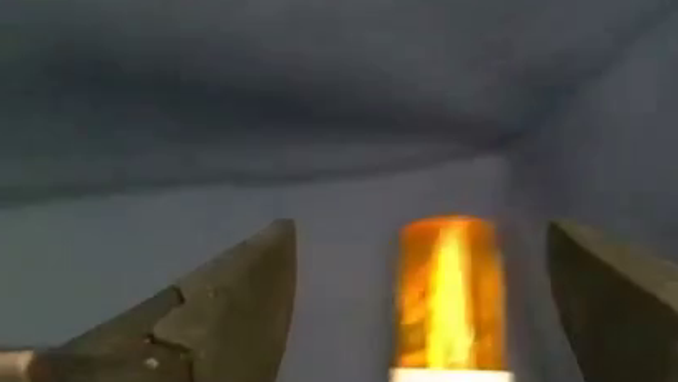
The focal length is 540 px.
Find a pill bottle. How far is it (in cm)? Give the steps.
Location: (448, 303)
Edge pixels: (394, 303), (505, 303)
Span in pixels = 505 - 394 = 111 px
Physical span: about 4.9 cm
Depth = focal length * physical span / span in pixels = 540 * 4.9 / 111 = 23.8 cm
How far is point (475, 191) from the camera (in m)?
0.287
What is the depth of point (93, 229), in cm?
24.6
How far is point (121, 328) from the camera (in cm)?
6.2
